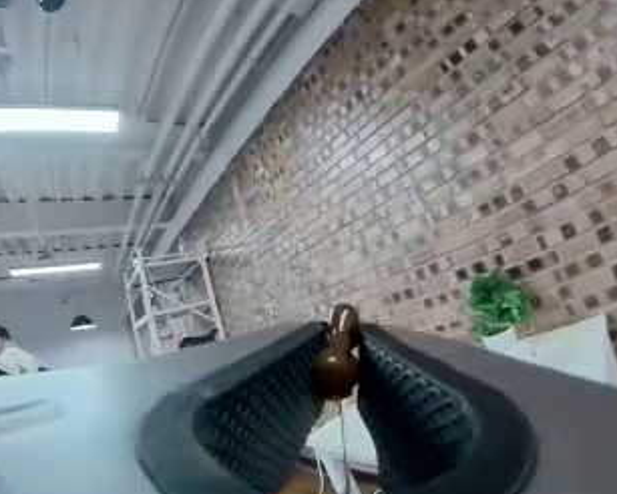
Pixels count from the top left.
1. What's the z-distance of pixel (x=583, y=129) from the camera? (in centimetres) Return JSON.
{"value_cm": 64.2}
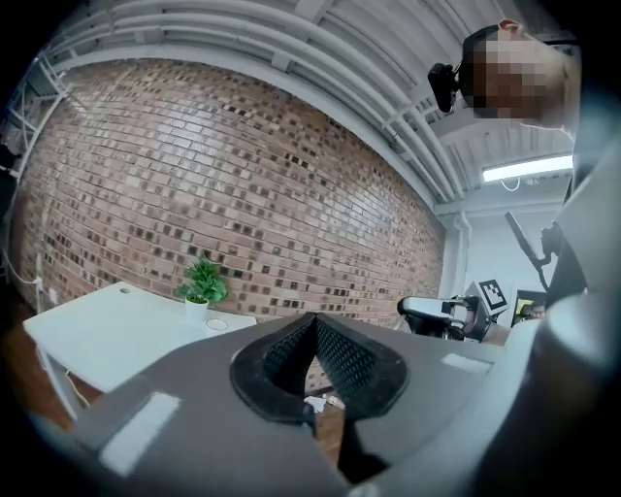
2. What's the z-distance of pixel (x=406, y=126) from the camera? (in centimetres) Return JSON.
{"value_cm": 97.3}
